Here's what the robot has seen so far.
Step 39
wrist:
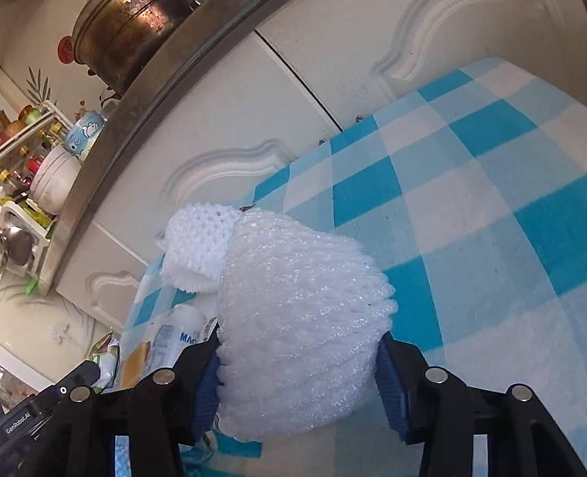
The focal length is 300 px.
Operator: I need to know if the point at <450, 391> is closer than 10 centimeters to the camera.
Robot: Yep.
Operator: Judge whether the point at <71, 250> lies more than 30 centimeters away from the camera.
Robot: Yep.
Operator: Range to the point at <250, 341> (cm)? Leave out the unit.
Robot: 9.7
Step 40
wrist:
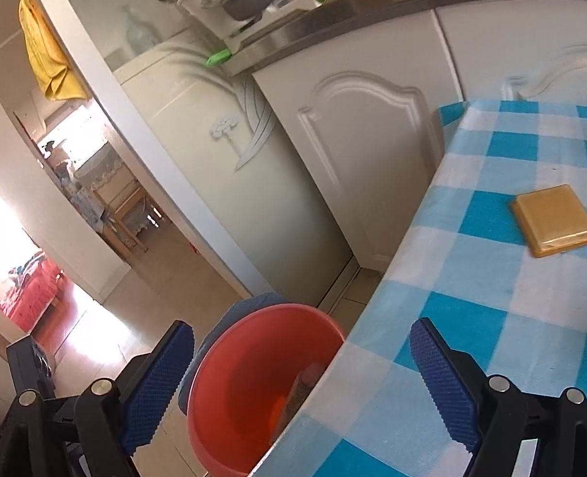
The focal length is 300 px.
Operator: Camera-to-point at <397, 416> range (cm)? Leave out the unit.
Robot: 13.9
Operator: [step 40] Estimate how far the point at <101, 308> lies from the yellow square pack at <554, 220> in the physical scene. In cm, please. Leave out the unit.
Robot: 267.9
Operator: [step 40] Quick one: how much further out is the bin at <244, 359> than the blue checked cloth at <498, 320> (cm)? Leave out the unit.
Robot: 24.6
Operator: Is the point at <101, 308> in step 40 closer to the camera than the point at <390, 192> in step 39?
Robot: Nope.
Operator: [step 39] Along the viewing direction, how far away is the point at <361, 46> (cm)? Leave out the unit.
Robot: 26.1
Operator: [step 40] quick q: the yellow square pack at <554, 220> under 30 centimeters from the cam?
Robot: Yep.
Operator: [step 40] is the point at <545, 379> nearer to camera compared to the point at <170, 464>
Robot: Yep.
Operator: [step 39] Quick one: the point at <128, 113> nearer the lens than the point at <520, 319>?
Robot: Nope.
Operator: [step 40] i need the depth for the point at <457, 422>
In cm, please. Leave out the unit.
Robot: 6.5
